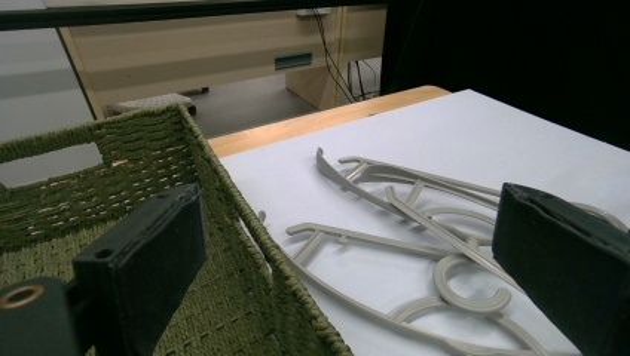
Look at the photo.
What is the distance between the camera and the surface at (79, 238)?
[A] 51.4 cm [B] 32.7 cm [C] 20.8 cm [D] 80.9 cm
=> B
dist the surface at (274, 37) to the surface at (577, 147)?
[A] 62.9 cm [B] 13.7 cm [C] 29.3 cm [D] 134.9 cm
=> D
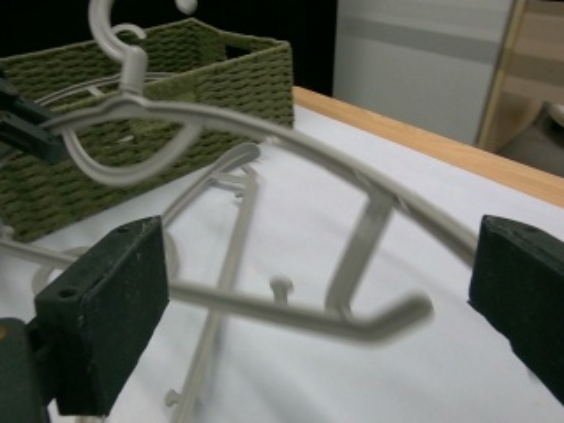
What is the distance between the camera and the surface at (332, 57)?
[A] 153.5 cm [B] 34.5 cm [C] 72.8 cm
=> A
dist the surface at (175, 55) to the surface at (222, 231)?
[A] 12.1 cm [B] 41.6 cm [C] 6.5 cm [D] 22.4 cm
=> B
